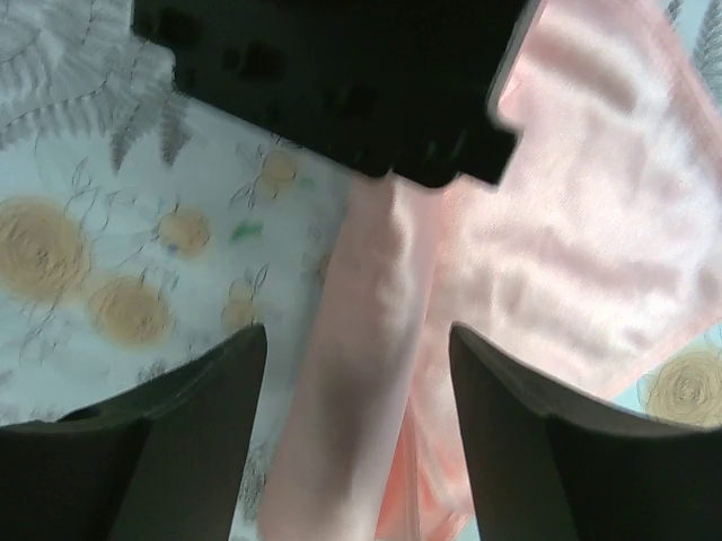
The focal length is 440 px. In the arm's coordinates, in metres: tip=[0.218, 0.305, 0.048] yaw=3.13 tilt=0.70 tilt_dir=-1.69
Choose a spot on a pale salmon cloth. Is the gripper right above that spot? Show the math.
Pale salmon cloth: pixel (582, 265)
Spot straight below the gripper: (352, 314)
Error right in the image: about 0.100 m
Error up in the image: about 0.017 m
Image right, in the arm's axes = (cos(yaw), sin(yaw)) = (cos(3.13), sin(3.13)) = (-1.000, 0.012)
Image up, in the arm's axes = (-sin(yaw), cos(yaw)) = (-0.012, -1.000)
Move = error right * image right + error up * image up = 0.100 * (-1.000, 0.012) + 0.017 * (-0.012, -1.000) = (-0.100, -0.016) m
Target = tip + move = (0.218, 0.305) + (-0.100, -0.016) = (0.118, 0.289) m
Length of the move = sqrt((-0.100)^2 + (-0.016)^2) = 0.101 m
Lined up (within 0.02 m)? 0.101 >= 0.02, so no
